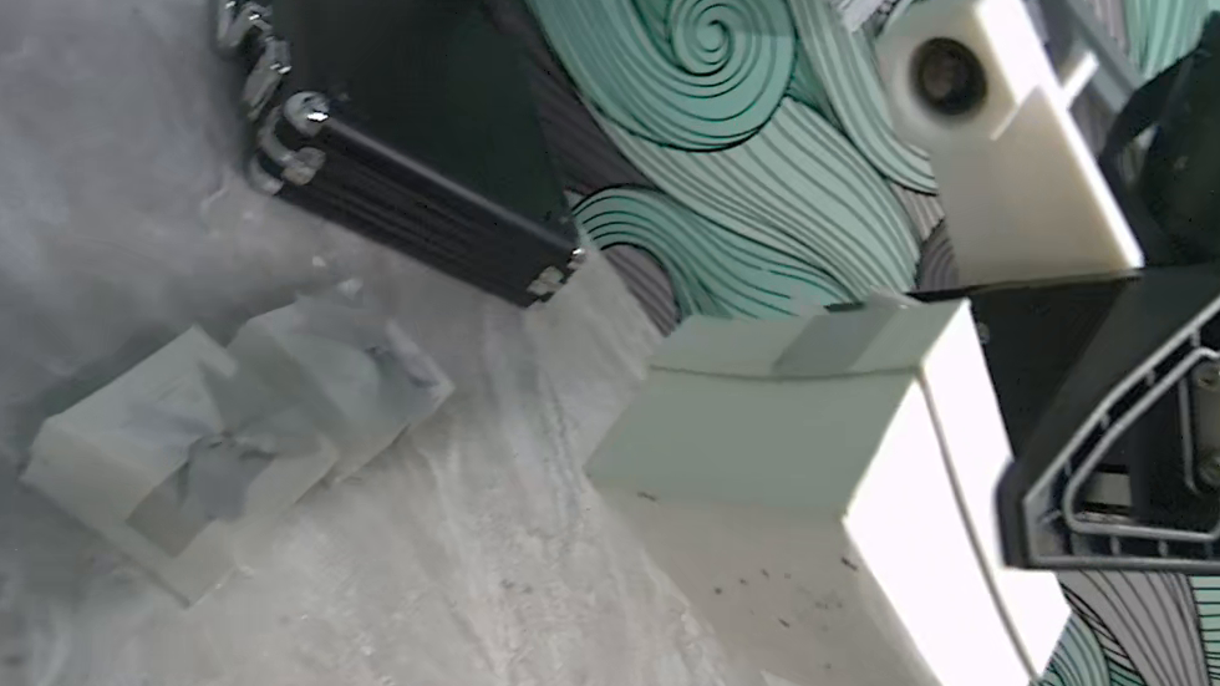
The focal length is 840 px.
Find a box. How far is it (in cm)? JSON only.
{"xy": [804, 450], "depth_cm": 14.9}
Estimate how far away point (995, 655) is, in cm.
16.6
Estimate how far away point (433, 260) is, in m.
0.54
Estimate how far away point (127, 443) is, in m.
0.29
